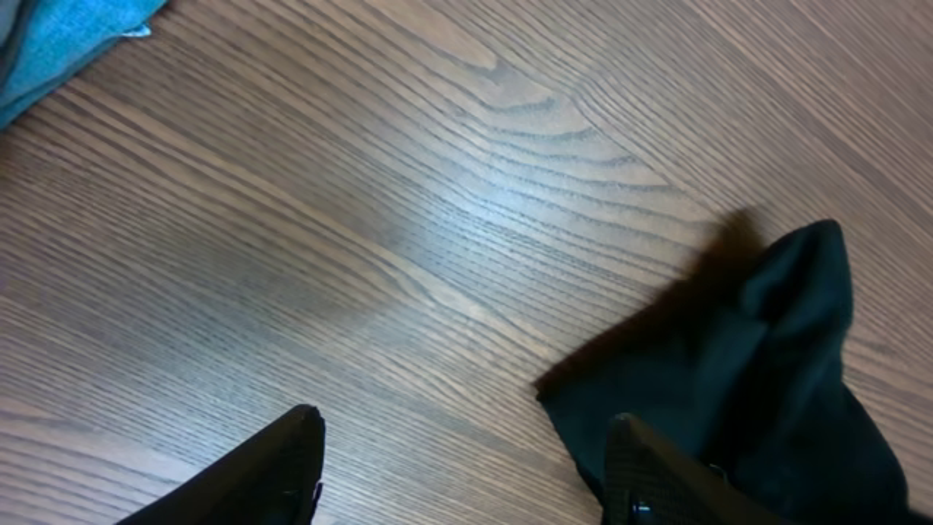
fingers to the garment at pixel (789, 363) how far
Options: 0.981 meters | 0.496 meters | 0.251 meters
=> 0.251 meters
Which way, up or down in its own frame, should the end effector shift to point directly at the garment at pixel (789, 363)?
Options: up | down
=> down
